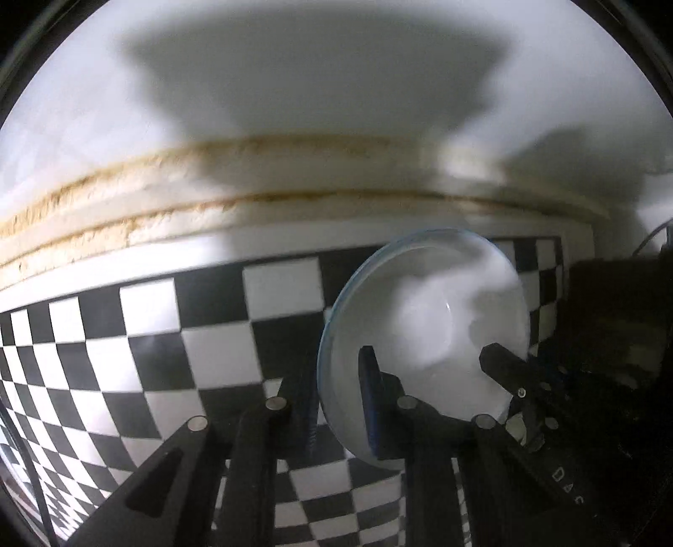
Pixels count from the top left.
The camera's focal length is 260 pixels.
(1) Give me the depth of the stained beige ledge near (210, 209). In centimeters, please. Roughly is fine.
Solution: About 14 centimeters.
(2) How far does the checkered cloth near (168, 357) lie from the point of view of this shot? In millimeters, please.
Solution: About 138 millimeters.
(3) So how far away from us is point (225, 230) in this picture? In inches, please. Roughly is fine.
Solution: About 6 inches.
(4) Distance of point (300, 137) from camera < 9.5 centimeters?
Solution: No.
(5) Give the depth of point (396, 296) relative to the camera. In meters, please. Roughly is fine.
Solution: About 0.15 meters.
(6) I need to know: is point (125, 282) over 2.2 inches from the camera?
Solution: Yes.
